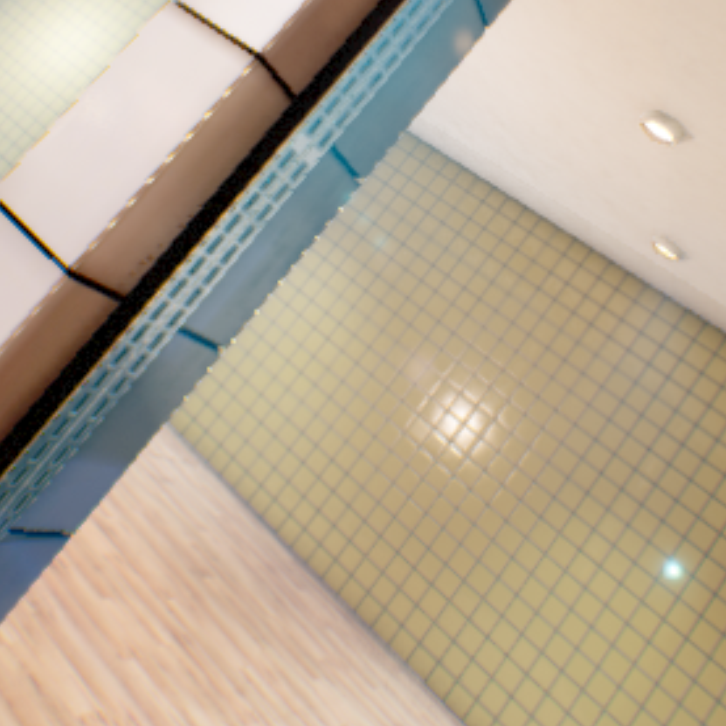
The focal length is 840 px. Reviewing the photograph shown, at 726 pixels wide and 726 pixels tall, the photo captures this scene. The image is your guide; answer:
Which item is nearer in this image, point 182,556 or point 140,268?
point 140,268

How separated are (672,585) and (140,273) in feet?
24.1

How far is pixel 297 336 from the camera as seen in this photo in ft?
32.4

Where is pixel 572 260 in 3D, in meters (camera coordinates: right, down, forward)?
(2.30, -1.14, 8.95)

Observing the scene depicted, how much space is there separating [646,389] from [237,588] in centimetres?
423

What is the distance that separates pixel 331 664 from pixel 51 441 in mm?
5884

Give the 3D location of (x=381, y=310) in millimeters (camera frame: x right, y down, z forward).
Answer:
(238, -654, 9595)

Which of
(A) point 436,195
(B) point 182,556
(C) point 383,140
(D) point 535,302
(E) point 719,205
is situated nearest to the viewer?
(C) point 383,140

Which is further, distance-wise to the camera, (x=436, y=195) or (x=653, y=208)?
(x=436, y=195)

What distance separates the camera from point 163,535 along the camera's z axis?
7181 millimetres

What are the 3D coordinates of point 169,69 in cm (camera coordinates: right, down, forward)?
(-41, -63, 174)

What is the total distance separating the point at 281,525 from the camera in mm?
9474

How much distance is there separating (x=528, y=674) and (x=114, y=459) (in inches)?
274

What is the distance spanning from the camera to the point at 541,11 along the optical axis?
476 cm

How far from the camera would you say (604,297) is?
28.7 feet

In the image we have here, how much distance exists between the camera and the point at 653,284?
8.59m

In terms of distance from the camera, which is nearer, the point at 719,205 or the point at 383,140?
the point at 383,140

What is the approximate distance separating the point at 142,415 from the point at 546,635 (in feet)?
22.8

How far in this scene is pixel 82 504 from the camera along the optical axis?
88.6 inches

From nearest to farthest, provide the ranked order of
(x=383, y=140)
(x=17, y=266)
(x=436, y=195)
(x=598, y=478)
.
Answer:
(x=17, y=266), (x=383, y=140), (x=598, y=478), (x=436, y=195)

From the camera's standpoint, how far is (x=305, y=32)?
1713 millimetres

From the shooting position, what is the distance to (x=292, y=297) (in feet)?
32.9

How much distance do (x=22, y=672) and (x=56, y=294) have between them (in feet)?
11.0
